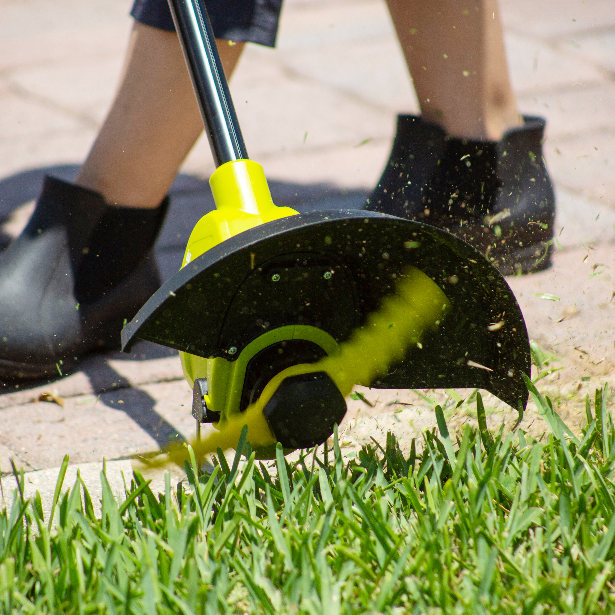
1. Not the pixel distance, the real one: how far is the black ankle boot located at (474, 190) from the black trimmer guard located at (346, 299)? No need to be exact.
Looks like 0.35 meters.
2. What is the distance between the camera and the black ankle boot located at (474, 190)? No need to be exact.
That's 1.05 meters.
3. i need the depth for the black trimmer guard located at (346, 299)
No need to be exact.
The camera is 0.73 meters from the black trimmer guard located at (346, 299).
